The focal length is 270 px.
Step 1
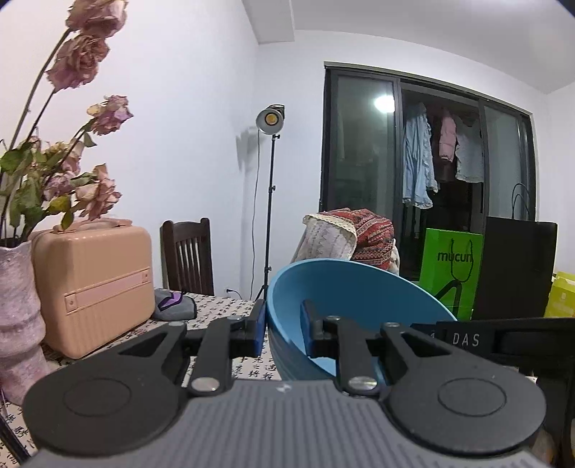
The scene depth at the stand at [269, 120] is 1756 mm.
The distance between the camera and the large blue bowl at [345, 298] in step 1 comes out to 235 mm.
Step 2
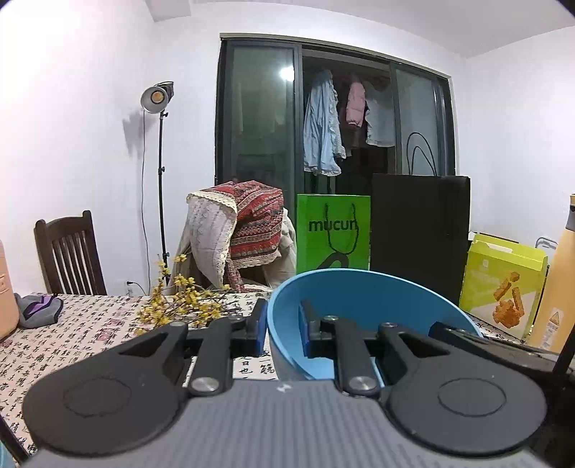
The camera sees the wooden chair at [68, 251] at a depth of 851 mm.
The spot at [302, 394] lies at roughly 57 mm from the camera.
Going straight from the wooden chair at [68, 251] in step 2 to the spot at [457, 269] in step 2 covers 1368 mm.
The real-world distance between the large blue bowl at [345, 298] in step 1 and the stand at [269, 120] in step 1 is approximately 1768 mm.
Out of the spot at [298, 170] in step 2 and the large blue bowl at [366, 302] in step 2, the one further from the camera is the spot at [298, 170] in step 2.
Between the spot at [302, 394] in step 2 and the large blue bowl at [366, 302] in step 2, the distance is 178 mm.
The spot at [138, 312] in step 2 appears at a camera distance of 573 mm.
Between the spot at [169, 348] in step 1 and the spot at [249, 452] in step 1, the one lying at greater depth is the spot at [169, 348] in step 1.
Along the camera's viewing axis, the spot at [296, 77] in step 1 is 2042 mm out.
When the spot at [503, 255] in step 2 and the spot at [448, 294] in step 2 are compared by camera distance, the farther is the spot at [448, 294] in step 2.
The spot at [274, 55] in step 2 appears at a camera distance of 1946 mm.
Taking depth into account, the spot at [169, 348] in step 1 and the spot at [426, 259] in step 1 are 822 mm apart.
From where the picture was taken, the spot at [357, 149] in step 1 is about 2187 mm away.
